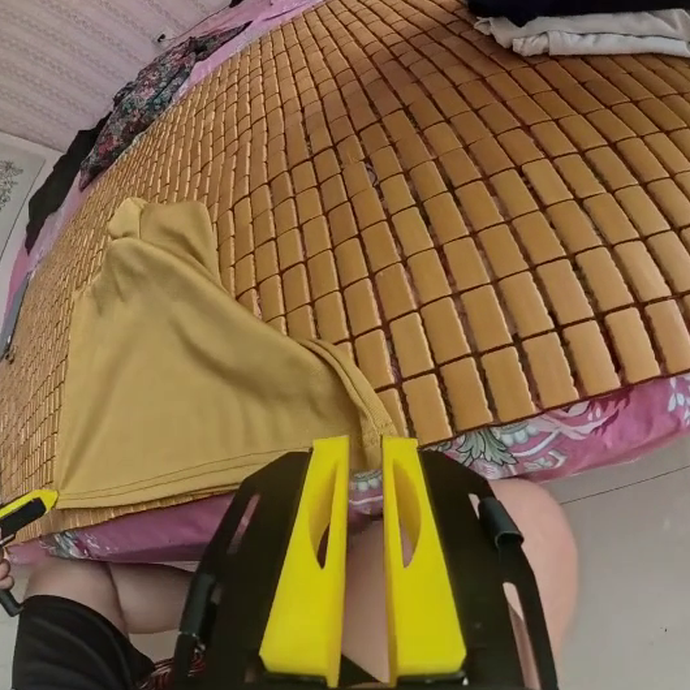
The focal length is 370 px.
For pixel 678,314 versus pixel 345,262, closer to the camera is pixel 678,314.
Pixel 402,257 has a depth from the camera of 0.217 m.
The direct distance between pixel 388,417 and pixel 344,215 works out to 0.143 m.
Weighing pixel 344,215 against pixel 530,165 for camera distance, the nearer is pixel 530,165.
